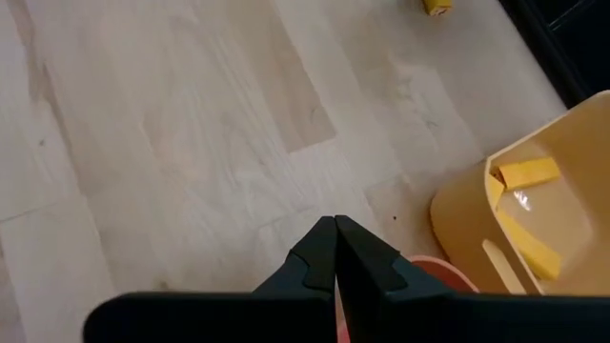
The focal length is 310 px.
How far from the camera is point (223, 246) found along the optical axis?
210 mm

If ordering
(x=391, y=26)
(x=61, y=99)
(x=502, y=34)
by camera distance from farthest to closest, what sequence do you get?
(x=502, y=34) → (x=391, y=26) → (x=61, y=99)

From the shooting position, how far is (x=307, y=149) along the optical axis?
0.250m

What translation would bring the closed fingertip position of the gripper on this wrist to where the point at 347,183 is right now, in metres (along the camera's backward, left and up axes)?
(-0.142, -0.022, 0.011)

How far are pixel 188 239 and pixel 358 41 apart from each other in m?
0.237

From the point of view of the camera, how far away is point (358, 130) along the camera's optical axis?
0.269 metres

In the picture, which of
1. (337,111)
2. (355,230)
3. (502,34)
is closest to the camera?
(355,230)

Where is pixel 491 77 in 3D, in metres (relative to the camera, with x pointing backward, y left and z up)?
(-0.340, -0.205, 0.107)

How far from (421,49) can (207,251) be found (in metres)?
0.287

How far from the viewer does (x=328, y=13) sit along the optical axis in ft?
0.987

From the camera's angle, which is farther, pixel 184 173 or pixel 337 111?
pixel 337 111

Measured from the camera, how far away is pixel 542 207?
0.983ft

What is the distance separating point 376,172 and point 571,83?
0.283 meters

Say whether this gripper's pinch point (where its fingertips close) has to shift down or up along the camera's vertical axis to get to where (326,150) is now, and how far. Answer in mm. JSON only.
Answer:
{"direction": "up", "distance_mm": 38}

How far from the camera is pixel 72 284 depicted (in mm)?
181

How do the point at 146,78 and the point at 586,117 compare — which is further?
the point at 586,117

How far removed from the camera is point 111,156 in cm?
20.8

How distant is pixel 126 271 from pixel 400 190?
21.1 cm

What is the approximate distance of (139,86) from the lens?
228 mm

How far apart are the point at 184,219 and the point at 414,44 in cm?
28.1

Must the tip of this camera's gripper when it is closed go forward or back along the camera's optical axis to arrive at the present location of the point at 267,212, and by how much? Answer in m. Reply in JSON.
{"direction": "forward", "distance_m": 0.117}

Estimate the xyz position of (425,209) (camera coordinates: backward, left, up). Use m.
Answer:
(-0.264, -0.102, -0.030)

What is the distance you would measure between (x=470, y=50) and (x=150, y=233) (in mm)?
365

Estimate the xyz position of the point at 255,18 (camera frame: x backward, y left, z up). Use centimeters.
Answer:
(-27.5, 4.6, 13.9)

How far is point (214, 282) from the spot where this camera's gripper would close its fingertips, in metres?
0.128

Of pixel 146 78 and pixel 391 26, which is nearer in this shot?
pixel 146 78

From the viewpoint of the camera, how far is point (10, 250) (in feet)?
0.583
